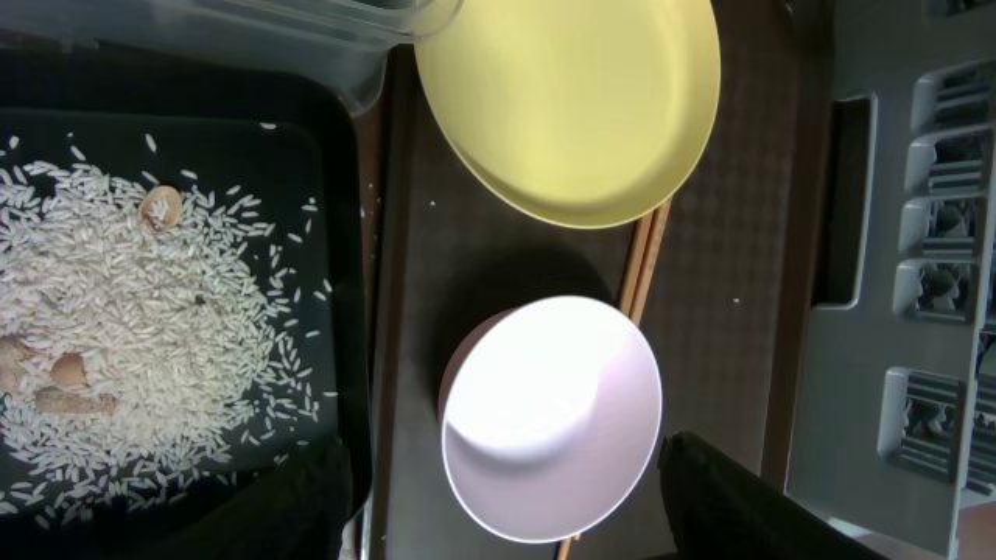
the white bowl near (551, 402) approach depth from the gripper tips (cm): 15.6
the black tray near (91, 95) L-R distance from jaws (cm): 15.4 left
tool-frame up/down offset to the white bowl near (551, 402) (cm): 11.5 down
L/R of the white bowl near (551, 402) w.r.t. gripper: right
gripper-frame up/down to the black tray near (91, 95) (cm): 5.2 up
